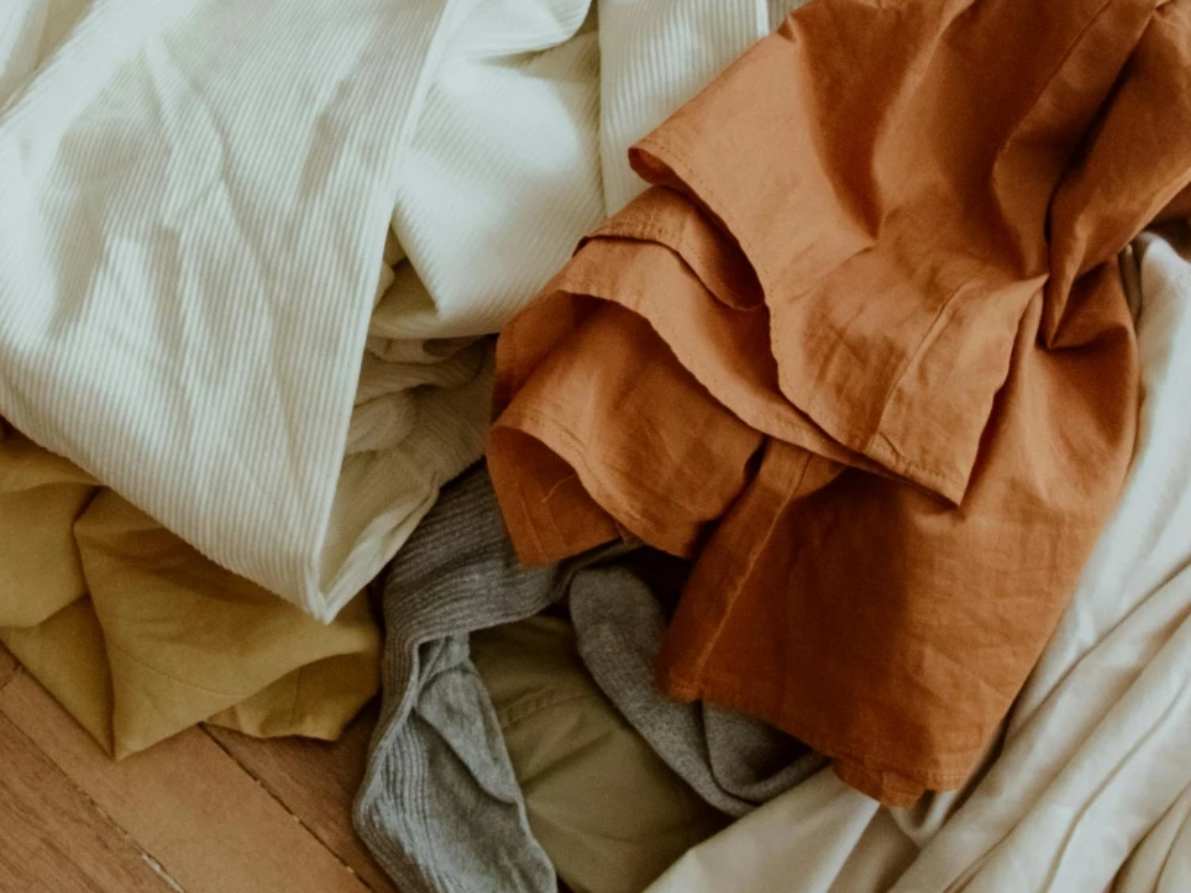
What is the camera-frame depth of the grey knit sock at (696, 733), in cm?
118.2
